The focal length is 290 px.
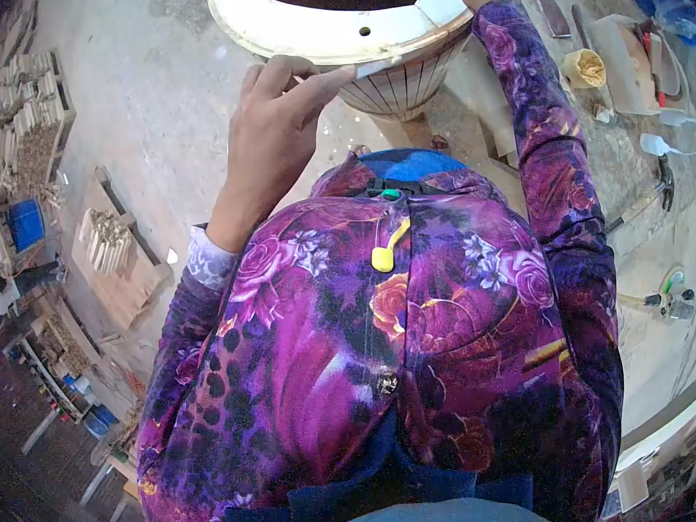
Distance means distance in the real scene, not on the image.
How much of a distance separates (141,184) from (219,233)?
1.710 m

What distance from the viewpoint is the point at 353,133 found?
1.110 metres

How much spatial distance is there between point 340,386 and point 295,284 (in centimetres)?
6.4

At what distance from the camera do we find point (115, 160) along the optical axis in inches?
53.24

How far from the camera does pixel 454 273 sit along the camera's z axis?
159 millimetres

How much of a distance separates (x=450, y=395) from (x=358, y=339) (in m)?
0.058

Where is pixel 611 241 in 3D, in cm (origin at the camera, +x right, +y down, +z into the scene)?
(43.6, -3.4, 32.1)

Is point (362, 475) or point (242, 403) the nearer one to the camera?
point (362, 475)

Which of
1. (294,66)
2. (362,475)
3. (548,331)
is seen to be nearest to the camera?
(362,475)

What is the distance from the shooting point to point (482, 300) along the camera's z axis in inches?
5.85

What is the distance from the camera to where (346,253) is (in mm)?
174

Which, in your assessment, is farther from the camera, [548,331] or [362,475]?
[548,331]

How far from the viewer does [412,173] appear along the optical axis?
0.888ft

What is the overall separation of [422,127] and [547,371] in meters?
1.109

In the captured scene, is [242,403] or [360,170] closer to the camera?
[242,403]

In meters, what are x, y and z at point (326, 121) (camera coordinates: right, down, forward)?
(-0.086, -0.591, 1.113)

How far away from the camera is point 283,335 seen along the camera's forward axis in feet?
0.505

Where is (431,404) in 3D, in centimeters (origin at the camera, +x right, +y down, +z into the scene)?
(4.3, 7.3, 12.9)

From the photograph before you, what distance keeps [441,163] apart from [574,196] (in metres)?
0.153

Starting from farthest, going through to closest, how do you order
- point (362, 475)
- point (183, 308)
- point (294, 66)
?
1. point (183, 308)
2. point (294, 66)
3. point (362, 475)

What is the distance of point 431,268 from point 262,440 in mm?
137

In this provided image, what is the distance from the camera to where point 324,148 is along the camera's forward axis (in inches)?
45.38

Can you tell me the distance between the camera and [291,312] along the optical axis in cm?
16.0
